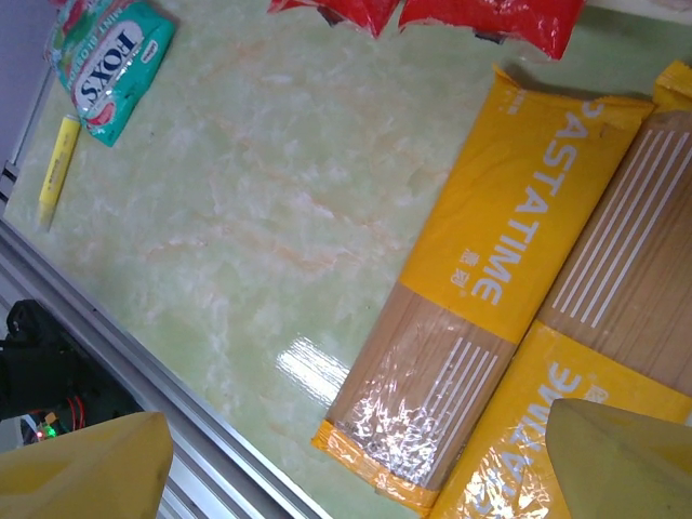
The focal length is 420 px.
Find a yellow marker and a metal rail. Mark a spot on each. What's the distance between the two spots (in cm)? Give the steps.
Yellow marker: at (60, 163), depth ≈ 45.1 cm
Metal rail: at (138, 369), depth ≈ 39.8 cm
Difference across the image ≈ 23.7 cm
Depth difference = 45.1 - 39.8 = 5.3 cm
Total distance = sqrt(difference across the image^2 + depth difference^2) = sqrt(23.7^2 + 5.3^2) = 24.3 cm
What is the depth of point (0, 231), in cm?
51.8
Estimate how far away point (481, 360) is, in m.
0.247
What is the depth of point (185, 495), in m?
0.362
